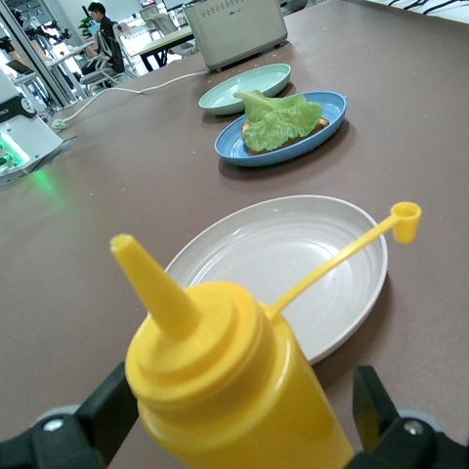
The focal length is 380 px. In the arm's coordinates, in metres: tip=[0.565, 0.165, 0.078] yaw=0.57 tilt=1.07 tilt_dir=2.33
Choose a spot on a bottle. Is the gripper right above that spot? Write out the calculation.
Bottle: pixel (234, 381)
Going straight down, the gripper lands at: (304, 452)
Error right in the picture ≈ 0.024 m (measured parallel to the ground, though from here the point appears left of the landing spot)
Error up in the picture ≈ -0.046 m (measured parallel to the ground, though from here the point appears above the landing spot)
Picture right, in the arm's axes = (cos(yaw), sin(yaw)) = (cos(0.57), sin(0.57)) = (0.842, 0.540)
Picture up, in the arm's axes = (-sin(yaw), cos(yaw)) = (-0.540, 0.842)
Move = error right · picture right + error up · picture up = 0.024 · (0.842, 0.540) + (-0.046) · (-0.540, 0.842) = (0.045, -0.026) m
Goal = tip + move = (0.565, 0.165) + (0.045, -0.026) = (0.610, 0.139) m
Distance to move = √(0.045² + (-0.026)²) = 0.052 m
Lined up (within 0.02 m)? 0.052 ≥ 0.02, so no
